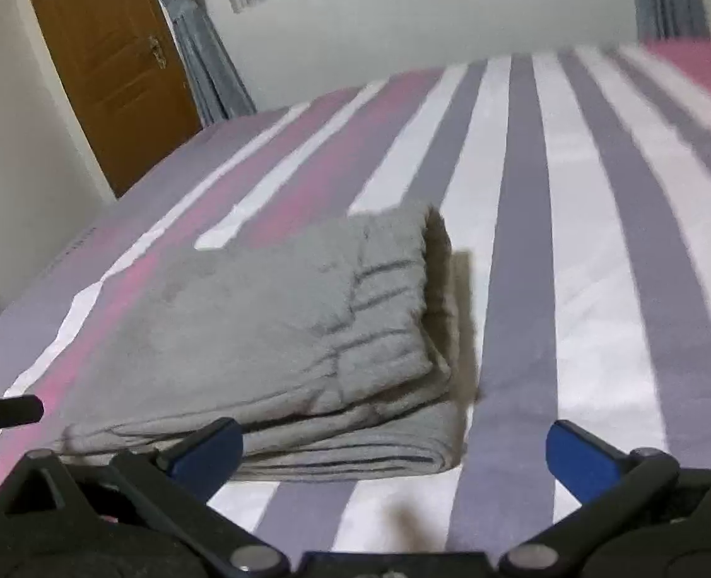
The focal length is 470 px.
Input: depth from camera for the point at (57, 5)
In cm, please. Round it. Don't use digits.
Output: One hundred sixty-seven centimetres.
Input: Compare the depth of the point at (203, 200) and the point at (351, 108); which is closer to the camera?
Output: The point at (203, 200).
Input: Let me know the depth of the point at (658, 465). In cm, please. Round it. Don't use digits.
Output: Seven centimetres.
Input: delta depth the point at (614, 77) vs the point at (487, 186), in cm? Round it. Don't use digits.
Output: Nineteen centimetres.
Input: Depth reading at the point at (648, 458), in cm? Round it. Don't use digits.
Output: Eight centimetres.
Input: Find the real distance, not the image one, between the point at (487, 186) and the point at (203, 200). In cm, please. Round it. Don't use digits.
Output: Forty-eight centimetres.
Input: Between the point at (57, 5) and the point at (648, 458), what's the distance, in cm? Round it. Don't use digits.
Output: Two hundred sixty-nine centimetres.
